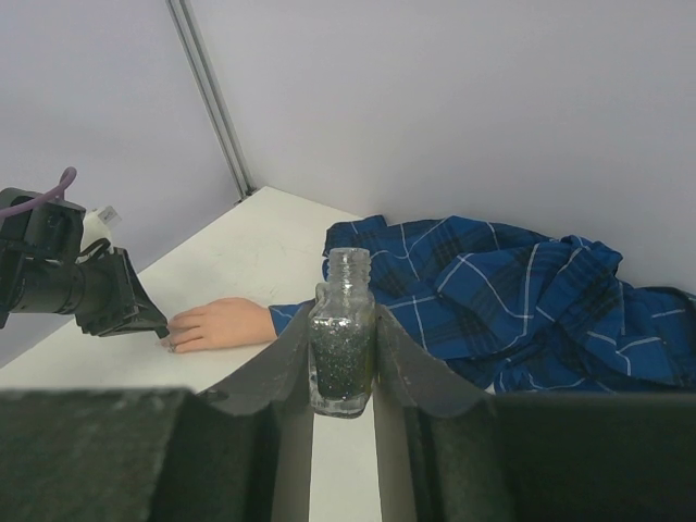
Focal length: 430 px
How far off is the spot at column 104, row 52 from whoever took this picture? [cm] Round it. Answer: Around 68 centimetres.
I need to know which is nearer the camera, the spot at column 584, row 143 or the spot at column 197, row 301. Answer: The spot at column 584, row 143.
Estimate the camera's range to the spot at column 87, row 156. [cm] Round it. Answer: Around 71 centimetres.
Using depth, how far is the spot at column 389, row 202 from the spot at column 584, row 143? [cm] Round it. Answer: Around 32 centimetres.
